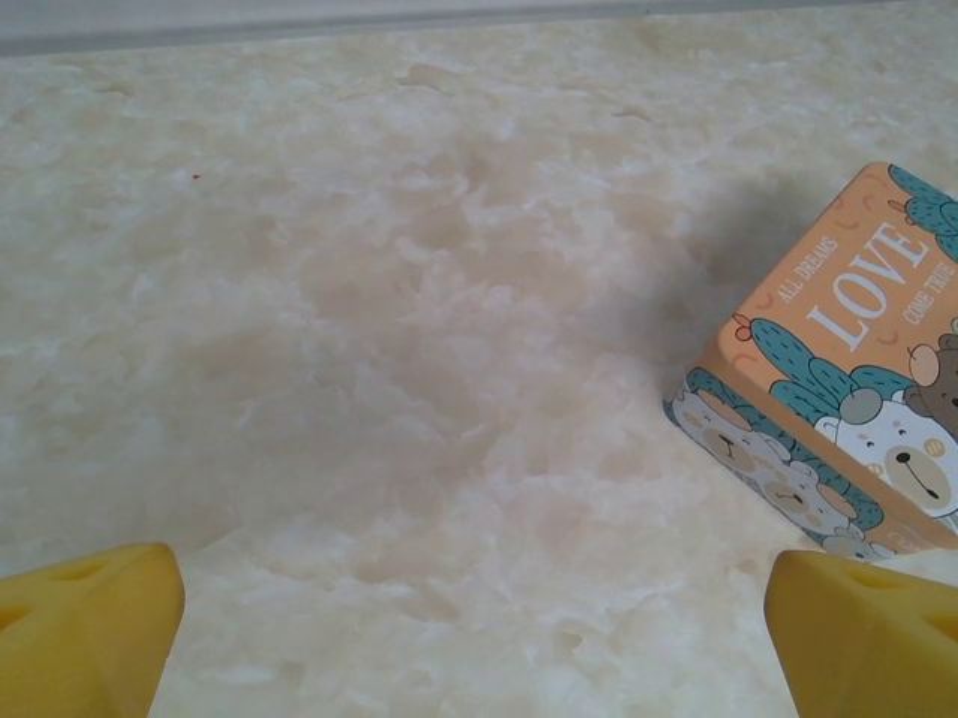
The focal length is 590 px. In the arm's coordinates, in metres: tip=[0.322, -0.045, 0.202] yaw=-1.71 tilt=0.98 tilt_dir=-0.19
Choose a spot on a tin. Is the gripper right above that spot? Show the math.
Tin: pixel (838, 373)
Spot straight below the gripper: (435, 655)
Offset right in the image ~ 0.168 m
Offset up in the image ~ 0.106 m
Image right, in the arm's axes = (cos(yaw), sin(yaw)) = (cos(-1.71), sin(-1.71)) = (-0.139, -0.990)
Image up, in the arm's axes = (-sin(yaw), cos(yaw)) = (0.990, -0.139)
Move = offset right * image right + offset up * image up = 0.168 * (-0.139, -0.990) + 0.106 * (0.990, -0.139) = (0.082, -0.181) m
Target = tip + move = (0.322, -0.045) + (0.082, -0.181) = (0.404, -0.226) m
Length of the move = sqrt(0.082**2 + (-0.181)**2) = 0.199 m
Lined up (within 0.02 m)? 0.199 >= 0.02, so no
